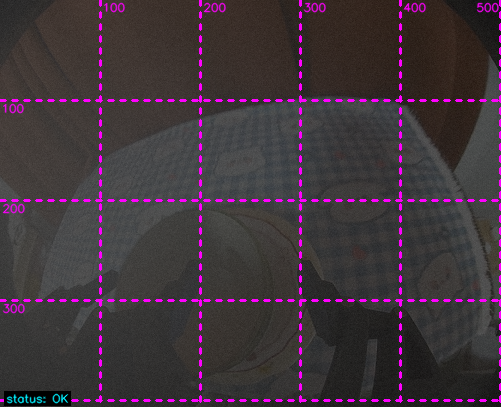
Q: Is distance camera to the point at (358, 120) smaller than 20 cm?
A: No
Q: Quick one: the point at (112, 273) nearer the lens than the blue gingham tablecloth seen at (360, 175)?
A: Yes
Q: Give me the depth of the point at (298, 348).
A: Approximately 14.4 cm
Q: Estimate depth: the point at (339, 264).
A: Approximately 21.6 cm
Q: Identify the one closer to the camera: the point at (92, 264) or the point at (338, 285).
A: The point at (338, 285)
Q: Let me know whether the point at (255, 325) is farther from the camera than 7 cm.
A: Yes
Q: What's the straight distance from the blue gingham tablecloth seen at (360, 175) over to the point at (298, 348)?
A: Approximately 26.8 cm
